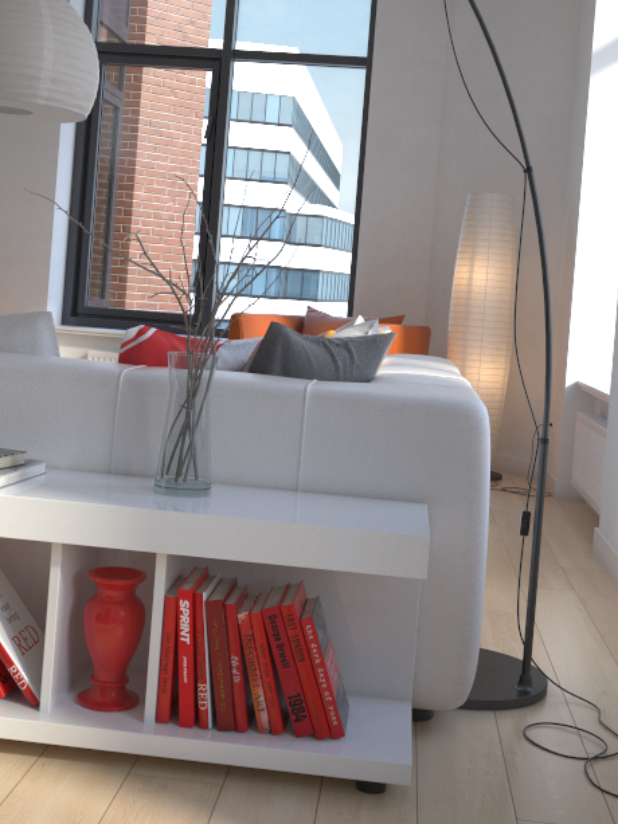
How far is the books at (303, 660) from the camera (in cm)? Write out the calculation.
Edge pixels: (290, 587), (316, 738)
True span ≈ 30.3 cm
Apparent span = √((316 - 290)² + (738 - 587)²) = 153 px
Focal length ≈ 1190 px
Distance = focal length × true span / apparent span = 1190 × 30.3 / 153 = 235.7 cm
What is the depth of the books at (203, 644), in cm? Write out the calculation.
Edge pixels: (208, 576), (203, 729)
True span ≈ 30.3 cm
Apparent span = √((208 - 203)² + (729 - 576)²) = 153 px
Distance = focal length × true span / apparent span = 1190 × 30.3 / 153 = 235.7 cm
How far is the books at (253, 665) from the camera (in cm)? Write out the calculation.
Edge pixels: (243, 600), (265, 733)
True span ≈ 26.8 cm
Apparent span = √((265 - 243)² + (733 - 600)²) = 135 px
Distance = focal length × true span / apparent span = 1190 × 26.8 / 135 = 236.2 cm
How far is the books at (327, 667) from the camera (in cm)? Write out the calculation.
Edge pixels: (307, 599), (344, 735)
True span ≈ 27.9 cm
Apparent span = √((344 - 307)² + (735 - 599)²) = 141 px
Distance = focal length × true span / apparent span = 1190 × 27.9 / 141 = 235.5 cm
